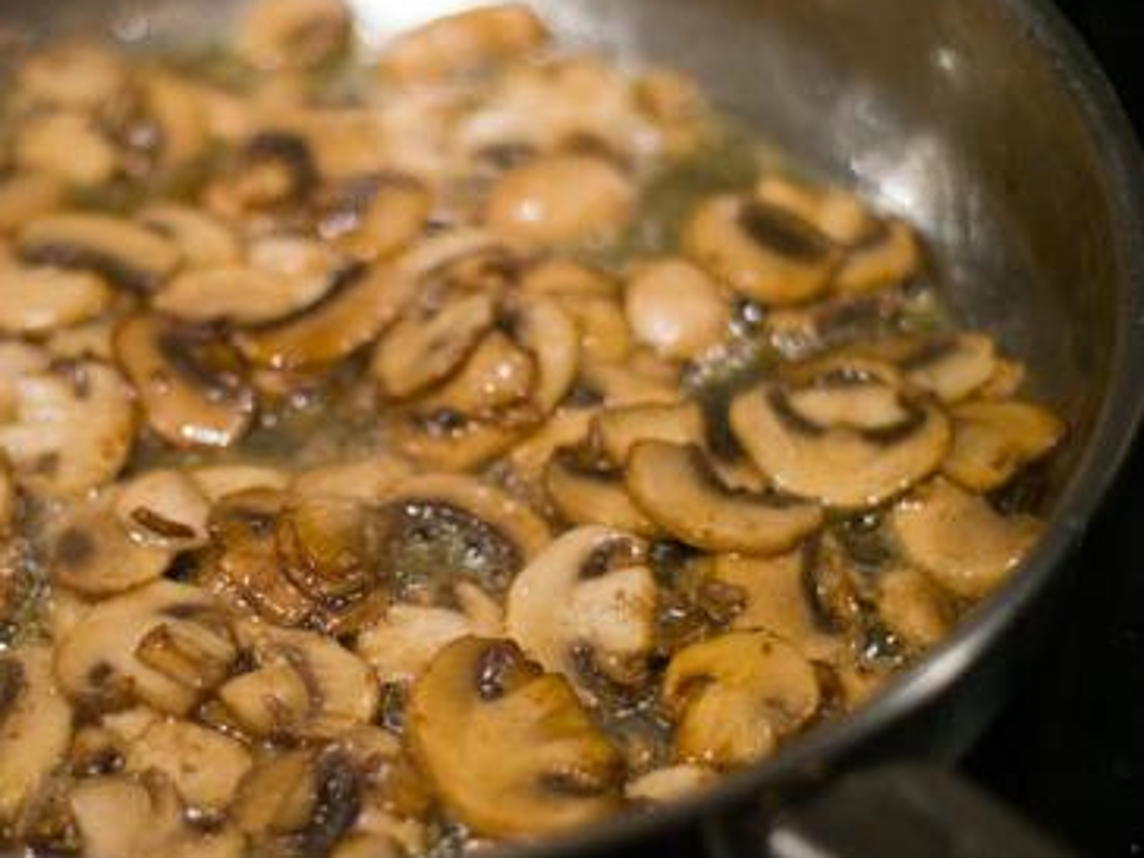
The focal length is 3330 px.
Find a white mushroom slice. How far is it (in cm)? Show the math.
Pixel: (843, 441)
Endpoints: (730, 425), (947, 447)
Span in the image = √((947 - 730)² + (447 - 425)²) = 218 px
True span ≈ 3.6 cm
Depth = focal length · true span / span in the image = 3330 · 3.6 / 218 = 55.0 cm
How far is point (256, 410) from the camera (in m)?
0.57
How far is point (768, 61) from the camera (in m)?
0.64
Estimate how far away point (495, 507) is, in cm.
54.7
